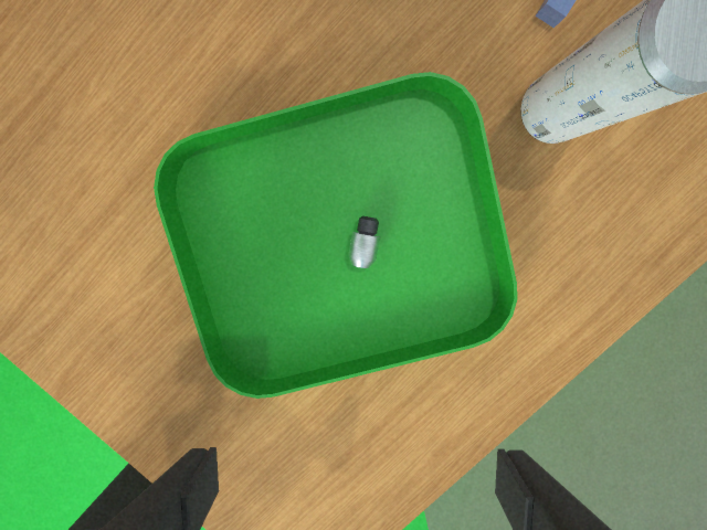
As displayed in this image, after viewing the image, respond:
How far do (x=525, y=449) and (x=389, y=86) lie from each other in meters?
0.67

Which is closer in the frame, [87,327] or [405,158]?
[405,158]

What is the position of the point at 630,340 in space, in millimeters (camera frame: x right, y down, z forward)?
(496, 135, 685)

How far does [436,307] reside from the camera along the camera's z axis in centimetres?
32.2

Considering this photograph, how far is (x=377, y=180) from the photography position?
30.8cm

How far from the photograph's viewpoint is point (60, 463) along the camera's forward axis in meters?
1.25

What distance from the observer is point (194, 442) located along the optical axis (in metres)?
0.34

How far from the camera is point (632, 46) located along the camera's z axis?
0.589 feet

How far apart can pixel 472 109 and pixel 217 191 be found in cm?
20.6

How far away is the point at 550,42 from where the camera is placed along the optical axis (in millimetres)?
297

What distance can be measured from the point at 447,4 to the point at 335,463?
0.39 m

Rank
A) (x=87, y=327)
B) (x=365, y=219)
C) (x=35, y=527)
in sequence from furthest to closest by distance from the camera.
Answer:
(x=35, y=527)
(x=87, y=327)
(x=365, y=219)

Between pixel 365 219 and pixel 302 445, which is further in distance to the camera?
pixel 302 445

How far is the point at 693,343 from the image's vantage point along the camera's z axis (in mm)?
588

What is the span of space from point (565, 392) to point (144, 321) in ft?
2.34

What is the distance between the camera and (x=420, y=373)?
1.091 feet

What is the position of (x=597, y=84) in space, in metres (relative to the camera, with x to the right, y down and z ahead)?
(0.133, -0.099, 0.209)
